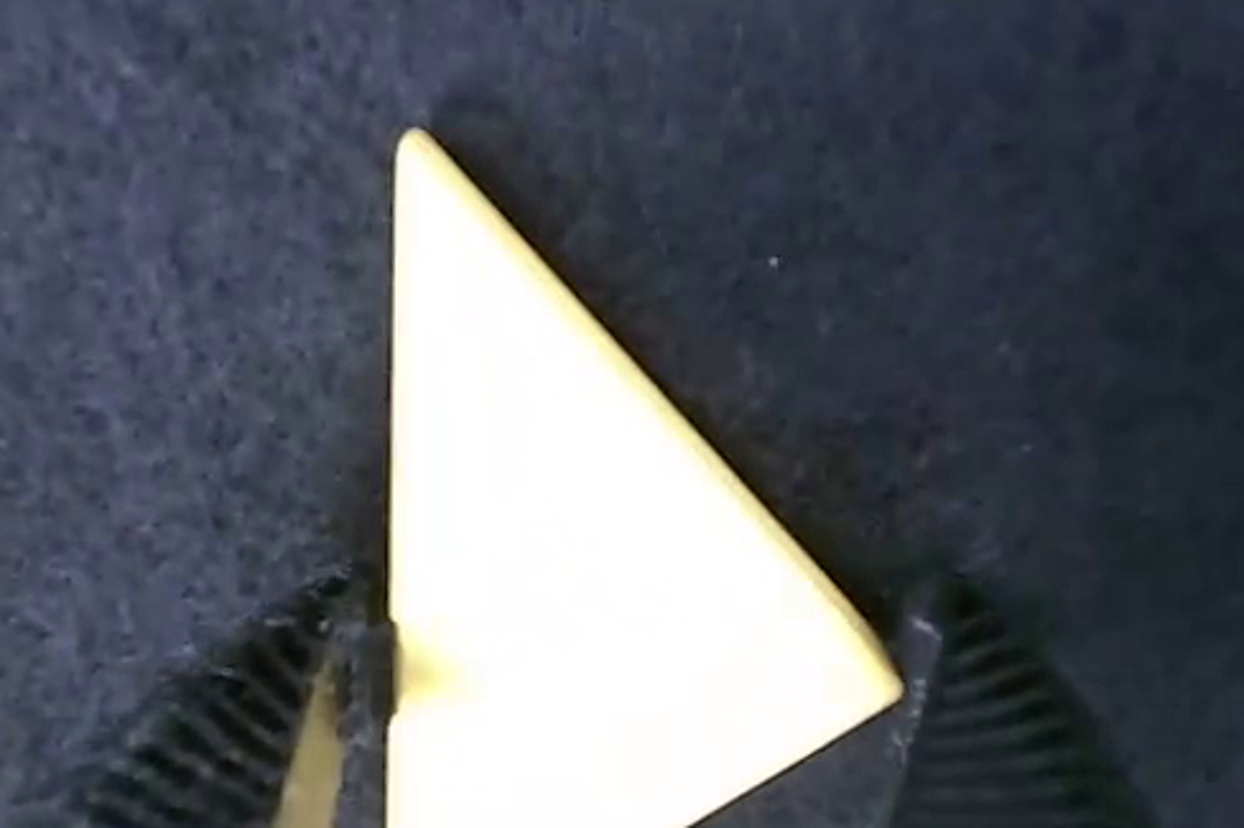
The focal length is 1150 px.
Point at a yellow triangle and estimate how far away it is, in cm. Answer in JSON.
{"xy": [628, 648], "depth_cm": 11.5}
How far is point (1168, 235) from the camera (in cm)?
9.9
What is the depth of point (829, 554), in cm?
11.3
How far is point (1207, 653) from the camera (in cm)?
11.8
